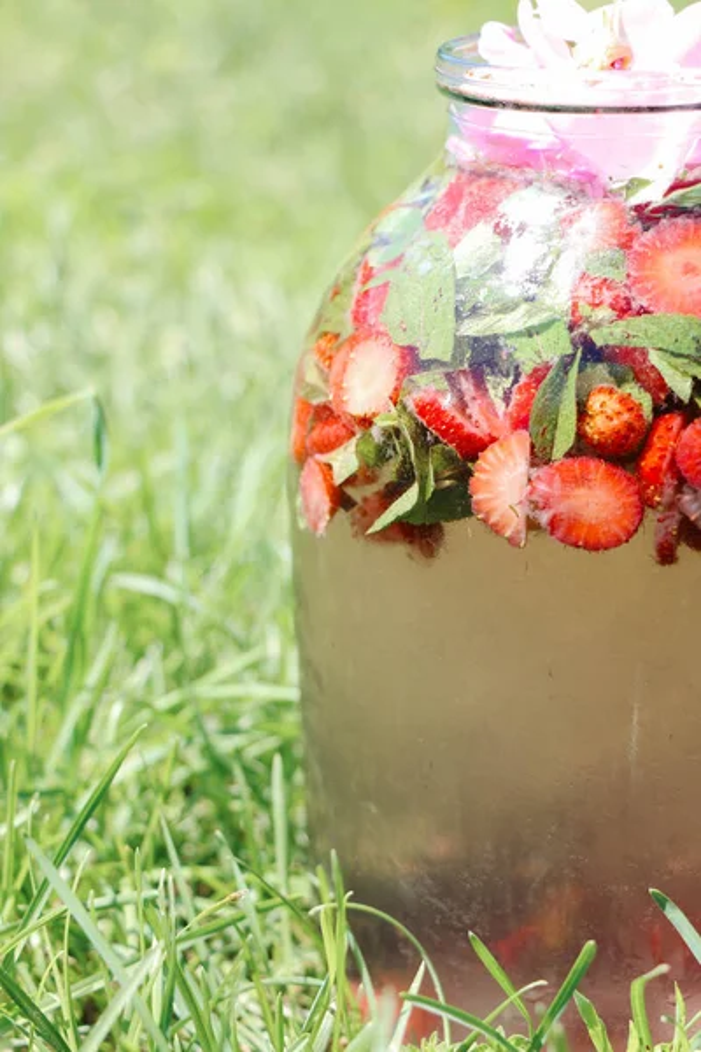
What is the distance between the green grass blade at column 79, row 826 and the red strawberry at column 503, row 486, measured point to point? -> roughly 13.9 centimeters
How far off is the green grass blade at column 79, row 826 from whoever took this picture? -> Around 60.0 centimeters.
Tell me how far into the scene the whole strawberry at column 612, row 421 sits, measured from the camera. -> About 56.5 centimeters from the camera.
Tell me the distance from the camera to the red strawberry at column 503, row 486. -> Looks like 57.6 centimeters.
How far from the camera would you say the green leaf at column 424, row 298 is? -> Roughly 59.2 centimeters.
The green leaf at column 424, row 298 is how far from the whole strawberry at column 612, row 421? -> My estimate is 6.0 centimeters.
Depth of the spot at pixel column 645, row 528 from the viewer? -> It's roughly 57.4 centimeters from the lens.
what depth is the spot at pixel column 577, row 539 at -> The camera is 57.7 centimeters from the spot at pixel column 577, row 539.
